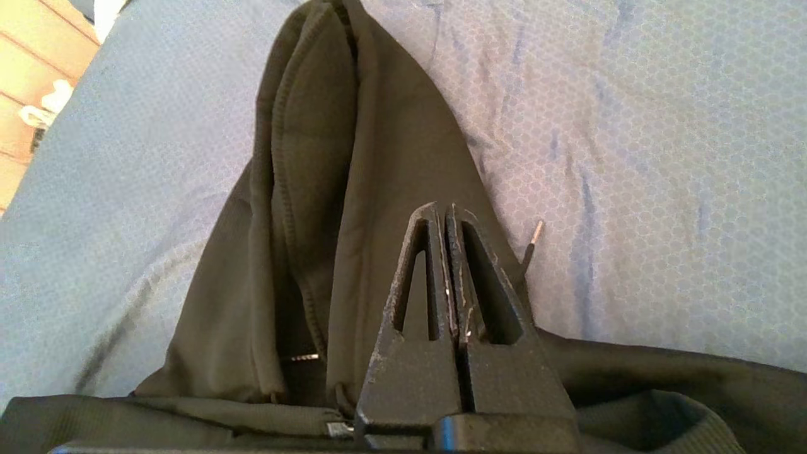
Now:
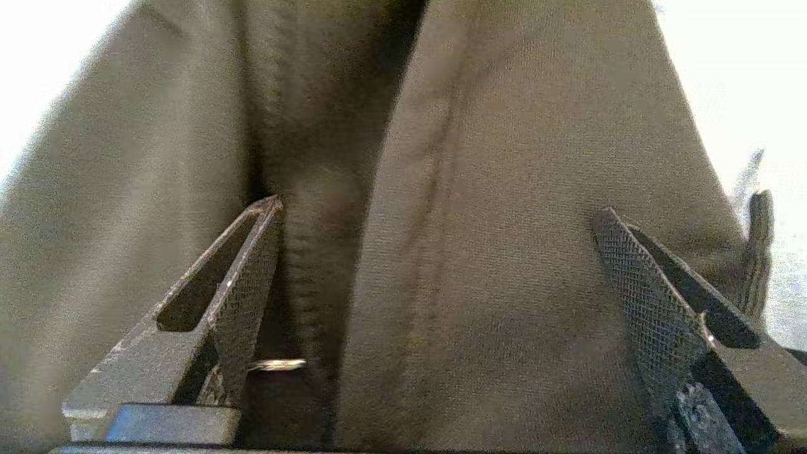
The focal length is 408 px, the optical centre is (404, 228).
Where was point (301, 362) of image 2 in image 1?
[317, 355]
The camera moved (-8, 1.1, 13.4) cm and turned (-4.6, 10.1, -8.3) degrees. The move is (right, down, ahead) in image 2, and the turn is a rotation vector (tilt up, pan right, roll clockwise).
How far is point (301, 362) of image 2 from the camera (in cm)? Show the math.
Same point in image 1: (317, 355)
Lens distortion: small
With the camera's turn undone = (317, 355) rotated by (4.6, -10.1, 8.3) degrees = (225, 307)
Shift in x = 225 - 301 = -76 px
Pixels from centre = 225 - 404 = -179 px
Depth = (focal length × move right - pixels from centre × move ahead) / shift = (408 × (-8) - (-179) × 13.4) / (-76) = (-3264 - (-2398.6)) / (-76) = -865.4 / (-76) = 11.4 cm
